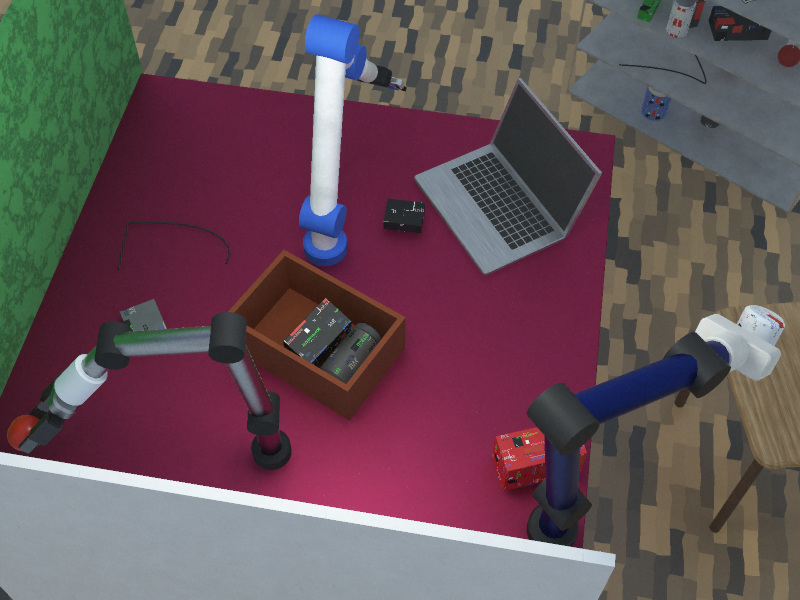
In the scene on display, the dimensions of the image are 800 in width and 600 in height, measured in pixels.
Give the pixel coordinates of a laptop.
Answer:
(513,186)

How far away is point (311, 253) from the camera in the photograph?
7.449ft

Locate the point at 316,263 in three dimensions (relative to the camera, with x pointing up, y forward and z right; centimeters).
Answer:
(7.9, 228.6, -18.1)

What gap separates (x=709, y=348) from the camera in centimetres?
162.9

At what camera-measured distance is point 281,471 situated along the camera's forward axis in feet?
6.641

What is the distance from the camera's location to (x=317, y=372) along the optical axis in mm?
2008

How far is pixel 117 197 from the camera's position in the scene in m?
2.396

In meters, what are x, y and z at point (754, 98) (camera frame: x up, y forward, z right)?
(0.655, 3.419, 1.152)

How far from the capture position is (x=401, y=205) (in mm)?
2353

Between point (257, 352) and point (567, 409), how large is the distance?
0.821 meters

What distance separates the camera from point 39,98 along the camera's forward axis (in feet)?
6.854

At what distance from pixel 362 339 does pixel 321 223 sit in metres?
0.266

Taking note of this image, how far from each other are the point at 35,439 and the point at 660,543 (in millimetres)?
1683

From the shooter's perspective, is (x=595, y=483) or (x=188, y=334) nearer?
(x=188, y=334)

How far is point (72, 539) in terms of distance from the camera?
6.333 ft

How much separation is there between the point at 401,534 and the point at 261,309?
71.5cm

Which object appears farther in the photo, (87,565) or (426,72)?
(426,72)

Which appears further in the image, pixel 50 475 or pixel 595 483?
pixel 595 483
